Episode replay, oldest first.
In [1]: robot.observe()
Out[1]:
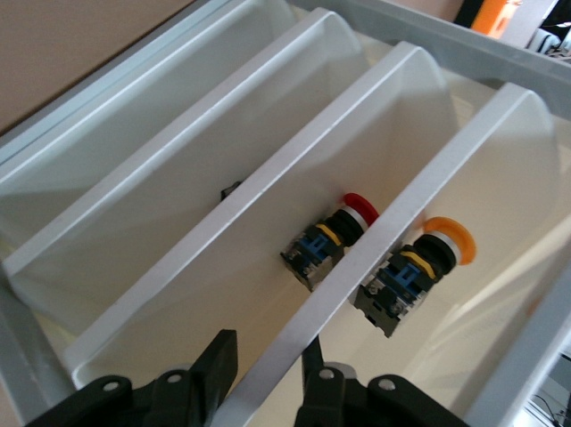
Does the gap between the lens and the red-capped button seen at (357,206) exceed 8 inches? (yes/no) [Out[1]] yes
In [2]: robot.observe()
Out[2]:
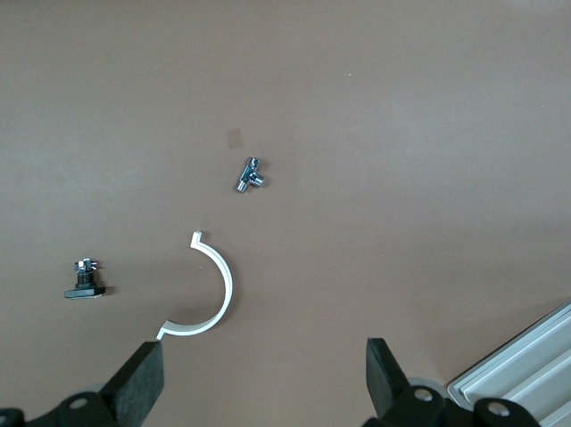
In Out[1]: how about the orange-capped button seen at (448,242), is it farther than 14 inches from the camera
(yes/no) no
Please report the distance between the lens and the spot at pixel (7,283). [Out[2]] 23.3 inches
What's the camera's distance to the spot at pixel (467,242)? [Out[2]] 23.0 inches
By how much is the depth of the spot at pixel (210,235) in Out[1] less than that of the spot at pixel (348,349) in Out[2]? 17.1 inches
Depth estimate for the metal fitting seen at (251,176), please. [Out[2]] 22.2 inches
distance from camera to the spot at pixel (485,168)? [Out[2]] 22.6 inches
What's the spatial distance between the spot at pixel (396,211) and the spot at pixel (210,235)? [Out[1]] 3.7 inches
